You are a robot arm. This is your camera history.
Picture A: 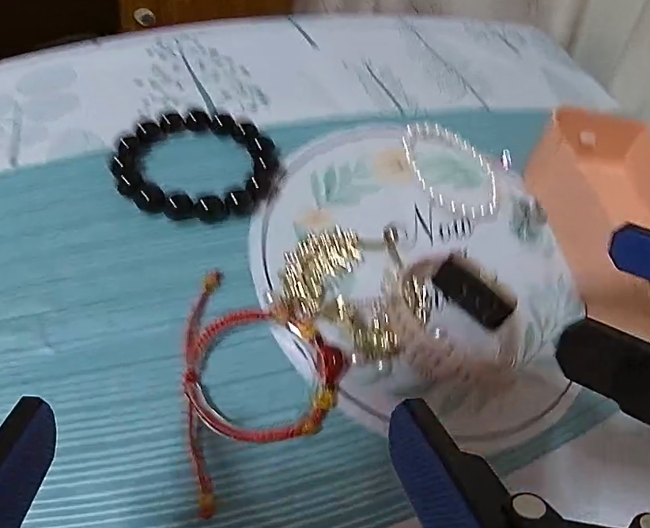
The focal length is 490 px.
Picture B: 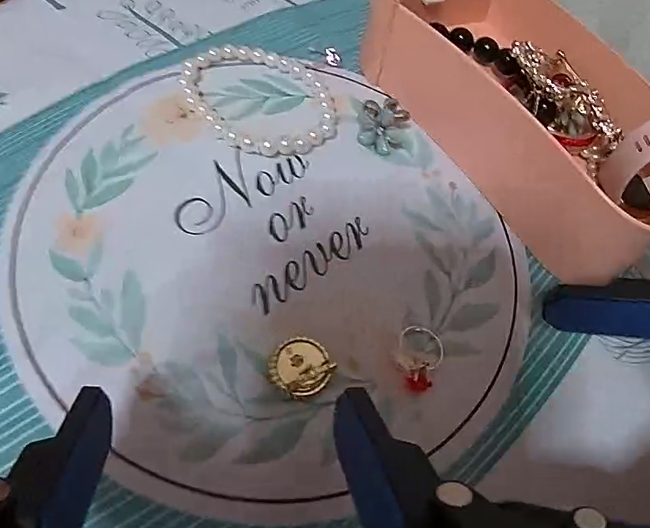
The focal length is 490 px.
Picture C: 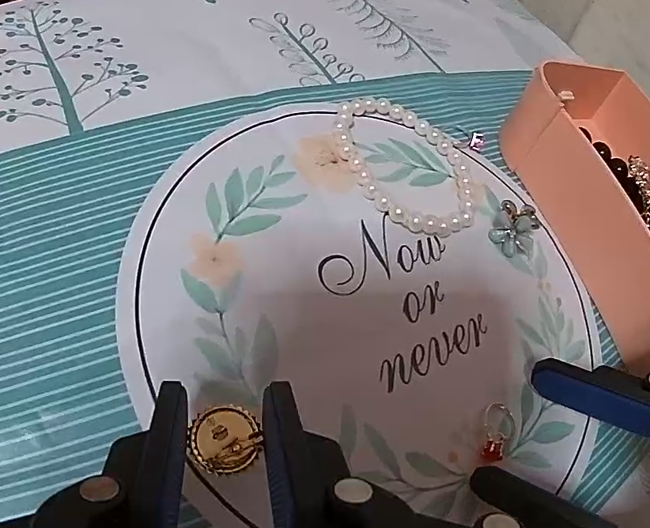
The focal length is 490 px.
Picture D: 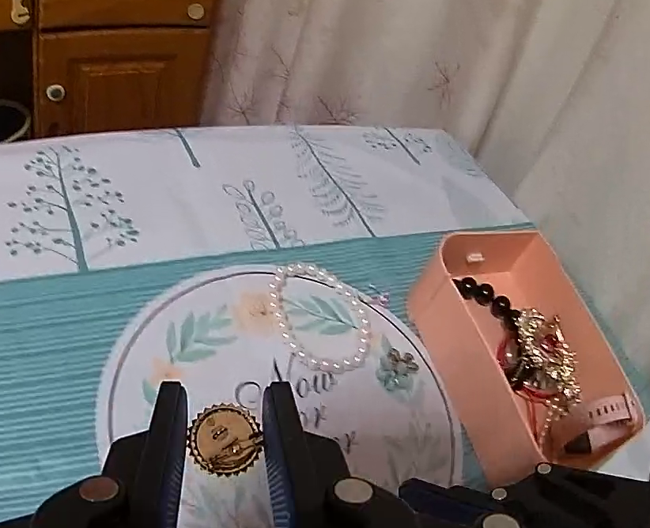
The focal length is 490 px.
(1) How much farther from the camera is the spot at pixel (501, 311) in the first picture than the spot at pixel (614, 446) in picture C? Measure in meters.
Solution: 0.051
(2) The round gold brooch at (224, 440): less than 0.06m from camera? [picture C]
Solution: no
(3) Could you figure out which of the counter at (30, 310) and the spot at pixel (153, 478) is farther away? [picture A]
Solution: counter at (30, 310)
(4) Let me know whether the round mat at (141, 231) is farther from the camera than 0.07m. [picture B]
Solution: yes
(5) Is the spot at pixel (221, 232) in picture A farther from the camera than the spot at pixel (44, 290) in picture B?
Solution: yes
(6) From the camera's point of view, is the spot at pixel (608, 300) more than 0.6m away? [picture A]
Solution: no
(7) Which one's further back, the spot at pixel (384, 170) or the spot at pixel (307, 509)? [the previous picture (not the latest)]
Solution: spot at pixel (384, 170)
